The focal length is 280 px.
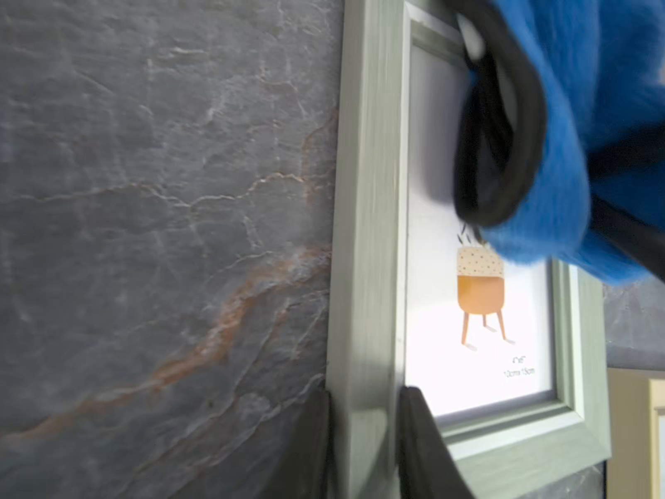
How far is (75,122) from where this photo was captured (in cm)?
8.1

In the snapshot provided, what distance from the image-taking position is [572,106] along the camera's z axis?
3.43 inches

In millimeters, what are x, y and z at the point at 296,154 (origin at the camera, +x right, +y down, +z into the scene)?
(-12, -32, 102)

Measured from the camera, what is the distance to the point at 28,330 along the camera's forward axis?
0.076 metres

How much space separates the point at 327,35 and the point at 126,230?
96mm

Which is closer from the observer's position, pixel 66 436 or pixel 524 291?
pixel 66 436

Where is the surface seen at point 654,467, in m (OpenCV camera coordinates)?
(0.178, 0.113, 0.142)

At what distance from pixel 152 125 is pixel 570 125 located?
5.09 inches

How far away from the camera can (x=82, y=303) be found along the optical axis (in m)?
0.080

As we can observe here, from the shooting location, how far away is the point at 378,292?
9.1 cm

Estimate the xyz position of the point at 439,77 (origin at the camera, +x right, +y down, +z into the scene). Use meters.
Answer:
(0.048, -0.071, 0.119)

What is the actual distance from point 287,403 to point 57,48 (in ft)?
0.382

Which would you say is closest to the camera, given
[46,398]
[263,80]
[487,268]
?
[46,398]

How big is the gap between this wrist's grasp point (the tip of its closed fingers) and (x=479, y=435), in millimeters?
58

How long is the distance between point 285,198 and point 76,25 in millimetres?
71

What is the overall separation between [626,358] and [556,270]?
0.343 feet

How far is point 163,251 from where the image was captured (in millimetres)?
87

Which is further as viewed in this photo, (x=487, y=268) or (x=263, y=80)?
(x=487, y=268)

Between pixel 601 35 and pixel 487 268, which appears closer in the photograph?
pixel 601 35

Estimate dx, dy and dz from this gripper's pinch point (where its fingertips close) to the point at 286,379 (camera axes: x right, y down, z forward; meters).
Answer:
(-0.023, -0.008, 0.001)

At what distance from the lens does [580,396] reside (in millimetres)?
130

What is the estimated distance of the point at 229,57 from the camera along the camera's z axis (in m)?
0.096

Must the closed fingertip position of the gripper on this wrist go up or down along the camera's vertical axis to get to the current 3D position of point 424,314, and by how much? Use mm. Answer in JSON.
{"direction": "up", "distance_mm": 25}

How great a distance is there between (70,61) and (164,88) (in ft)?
0.072

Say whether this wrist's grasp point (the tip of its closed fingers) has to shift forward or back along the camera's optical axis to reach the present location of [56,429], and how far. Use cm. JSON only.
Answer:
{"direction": "back", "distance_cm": 1.9}

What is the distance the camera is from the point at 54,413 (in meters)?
0.077

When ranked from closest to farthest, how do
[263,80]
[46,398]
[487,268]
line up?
[46,398], [263,80], [487,268]
